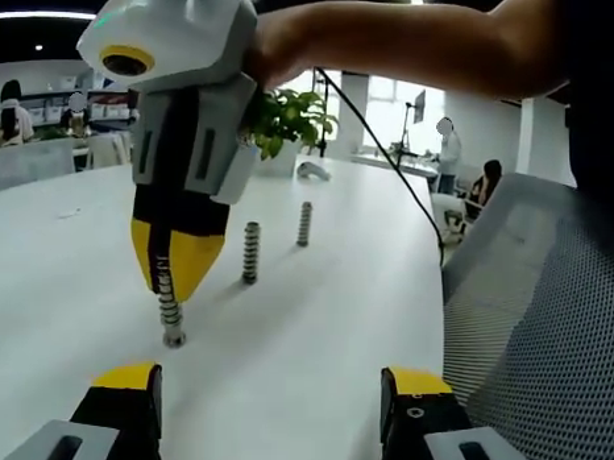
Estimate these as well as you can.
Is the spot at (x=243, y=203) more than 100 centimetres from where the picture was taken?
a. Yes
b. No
b
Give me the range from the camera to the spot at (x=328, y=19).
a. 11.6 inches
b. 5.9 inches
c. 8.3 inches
b
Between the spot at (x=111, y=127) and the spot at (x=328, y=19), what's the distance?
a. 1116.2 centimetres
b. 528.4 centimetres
b
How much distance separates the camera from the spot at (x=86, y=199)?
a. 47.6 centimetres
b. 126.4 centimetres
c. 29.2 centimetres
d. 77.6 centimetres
a
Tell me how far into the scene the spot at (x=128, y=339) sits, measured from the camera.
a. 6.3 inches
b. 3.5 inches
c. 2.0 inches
a
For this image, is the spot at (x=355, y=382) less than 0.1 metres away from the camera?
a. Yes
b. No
b
